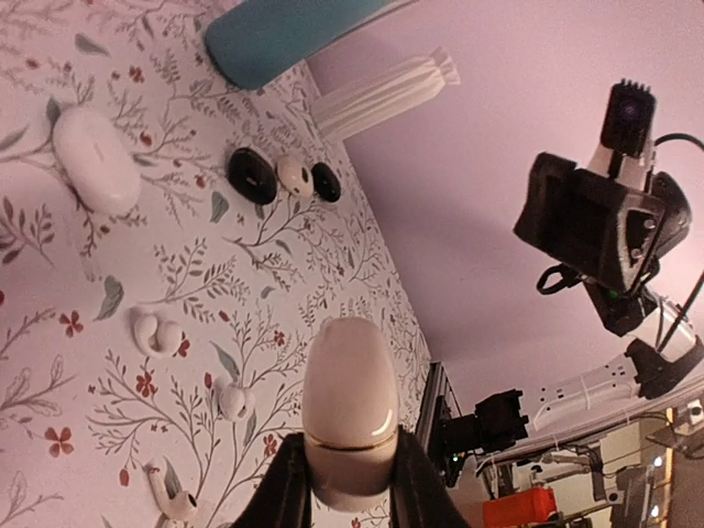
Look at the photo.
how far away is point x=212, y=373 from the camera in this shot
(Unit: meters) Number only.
0.21
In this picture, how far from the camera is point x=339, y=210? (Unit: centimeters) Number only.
54
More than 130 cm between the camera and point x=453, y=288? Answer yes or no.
no
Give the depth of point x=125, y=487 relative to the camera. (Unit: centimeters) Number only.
13
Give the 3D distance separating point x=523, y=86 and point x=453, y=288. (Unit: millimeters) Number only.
428
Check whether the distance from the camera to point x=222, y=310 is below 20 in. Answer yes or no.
yes
